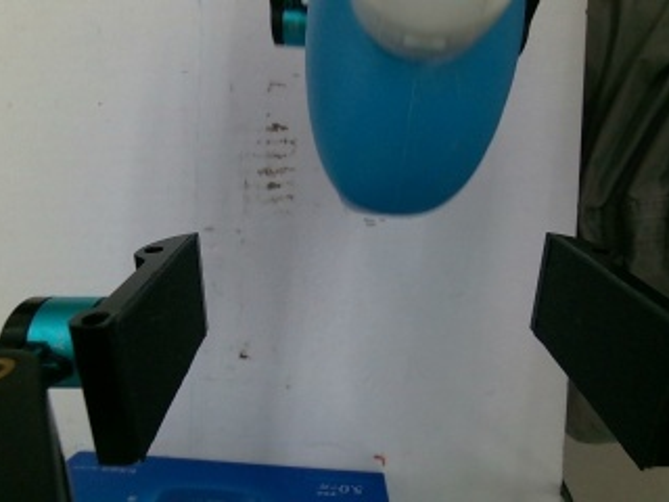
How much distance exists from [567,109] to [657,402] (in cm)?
34.3

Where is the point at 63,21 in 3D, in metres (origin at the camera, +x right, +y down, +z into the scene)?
(-0.213, -0.180, 0.353)

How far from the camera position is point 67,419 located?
1.169 feet

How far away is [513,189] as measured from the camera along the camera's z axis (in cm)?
35.8

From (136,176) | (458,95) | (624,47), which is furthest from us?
(624,47)

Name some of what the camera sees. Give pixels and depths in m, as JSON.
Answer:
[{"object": "bottle", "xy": [410, 103], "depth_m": 0.102}]

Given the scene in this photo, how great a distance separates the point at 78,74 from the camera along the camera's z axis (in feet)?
1.16

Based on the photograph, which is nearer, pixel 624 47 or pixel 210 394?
pixel 210 394

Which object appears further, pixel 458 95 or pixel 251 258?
pixel 251 258

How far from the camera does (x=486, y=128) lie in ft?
0.36

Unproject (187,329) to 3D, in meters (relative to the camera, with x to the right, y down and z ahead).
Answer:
(-0.031, 0.017, 0.096)

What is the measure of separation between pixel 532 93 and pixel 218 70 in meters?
0.25

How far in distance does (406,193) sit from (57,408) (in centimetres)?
36.4

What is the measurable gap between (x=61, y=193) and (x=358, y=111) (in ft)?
1.09

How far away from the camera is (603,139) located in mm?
395

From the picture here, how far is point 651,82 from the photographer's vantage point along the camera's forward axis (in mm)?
377

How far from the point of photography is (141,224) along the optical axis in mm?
356

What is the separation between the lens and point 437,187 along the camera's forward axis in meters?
0.12
